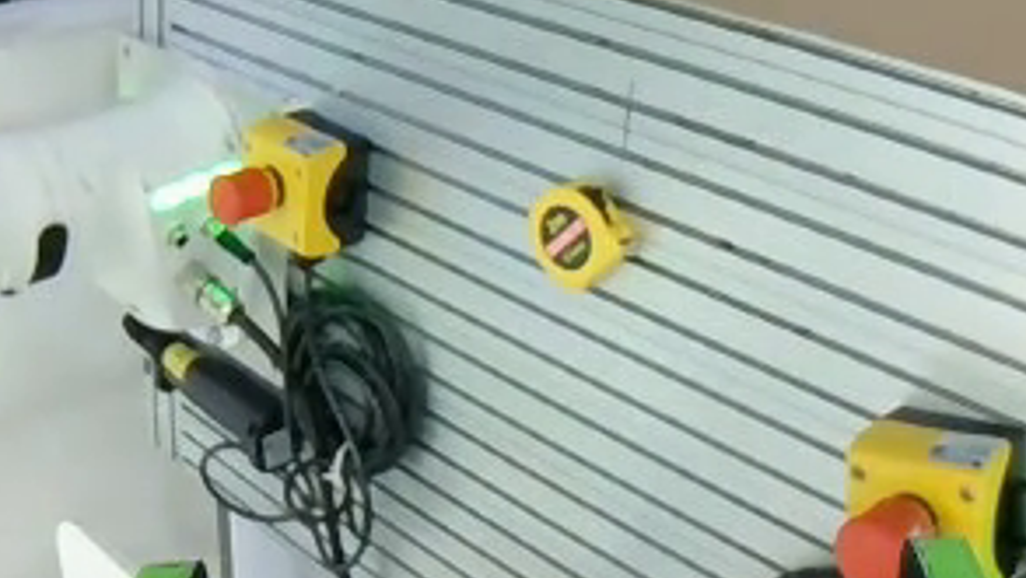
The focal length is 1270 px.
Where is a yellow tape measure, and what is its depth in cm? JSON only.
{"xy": [579, 232], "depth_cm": 73.6}
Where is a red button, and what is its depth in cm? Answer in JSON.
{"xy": [243, 197], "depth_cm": 83.0}
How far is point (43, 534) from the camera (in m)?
2.270
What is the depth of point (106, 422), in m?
2.301
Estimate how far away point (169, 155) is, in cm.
92.1
